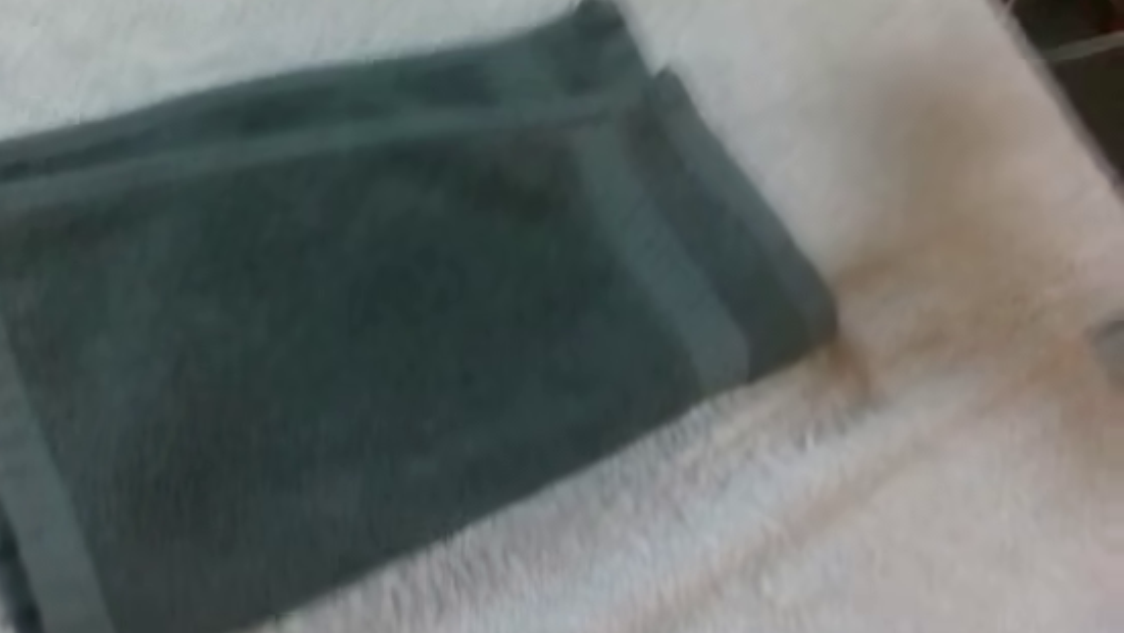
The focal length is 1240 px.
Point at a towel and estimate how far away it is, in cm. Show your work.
Location: (351, 339)
Edge pixels: (270, 79), (446, 534)
Size in pixels = √((446 − 270)² + (534 − 79)²) = 488 px
Actual size ≈ 14.8 cm
Depth = focal length × actual size / size in pixels = 1240 × 14.8 / 488 = 37.6 cm
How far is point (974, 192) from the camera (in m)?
0.520
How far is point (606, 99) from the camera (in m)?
0.435
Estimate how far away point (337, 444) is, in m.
0.343
